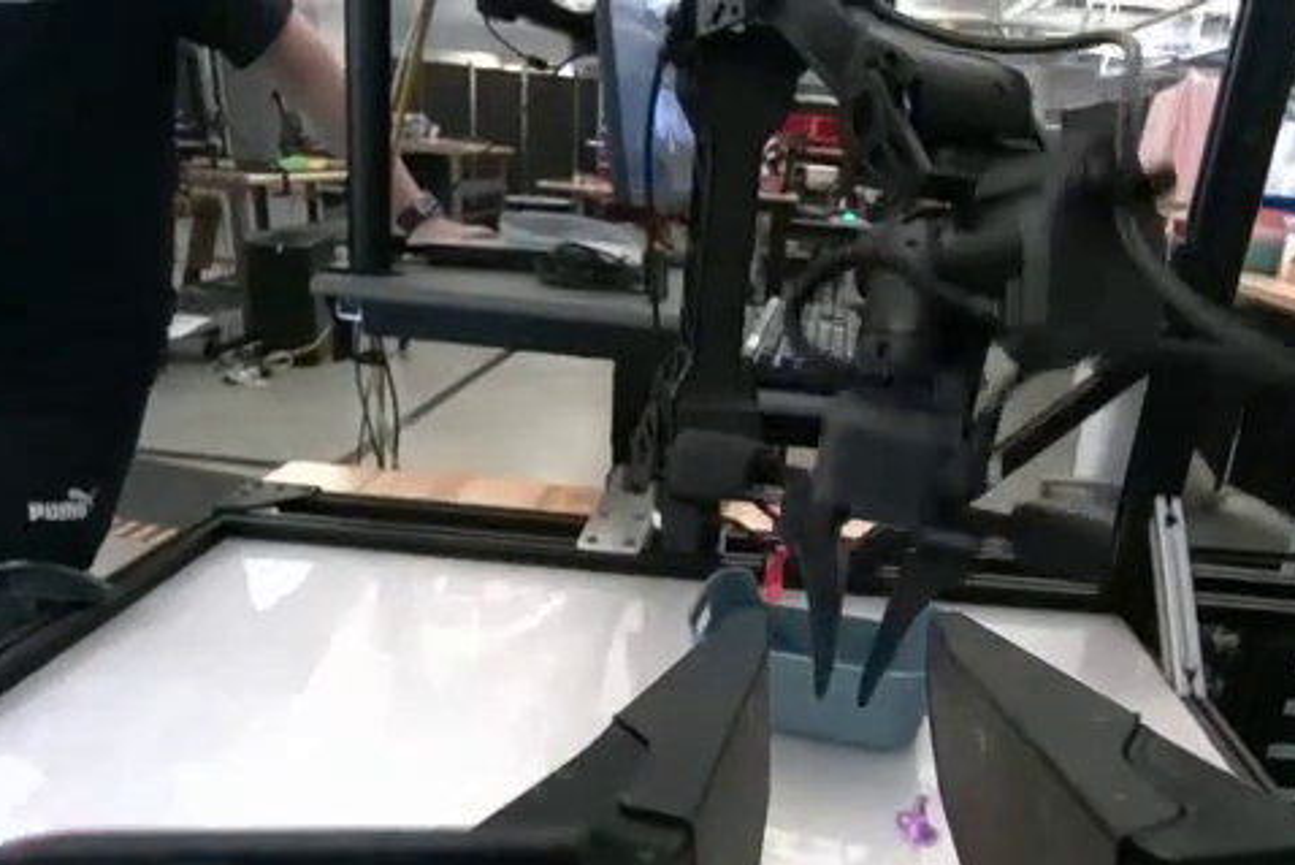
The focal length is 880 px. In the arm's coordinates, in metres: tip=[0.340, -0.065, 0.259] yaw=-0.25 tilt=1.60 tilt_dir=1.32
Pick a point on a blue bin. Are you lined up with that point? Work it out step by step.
Blue bin: at (827, 719)
Going straight down, the gripper lands: below the picture
Gap right in the picture ~ 0.049 m
Gap up in the picture ~ 0.343 m
Picture right, in the arm's axes = (cos(yaw), sin(yaw)) = (cos(-0.25), sin(-0.25)) = (0.969, -0.247)
Picture up, in the arm's axes = (-sin(yaw), cos(yaw)) = (0.247, 0.969)
Move = gap right * picture right + gap up * picture up = 0.049 * (0.969, -0.247) + 0.343 * (0.247, 0.969) = (0.132, 0.320) m
Target = tip + move = (0.340, -0.065) + (0.132, 0.320) = (0.472, 0.255) m
Distance to move = sqrt(0.132**2 + 0.320**2) = 0.346 m
Lined up (within 0.02 m)? 0.346 >= 0.02, so no
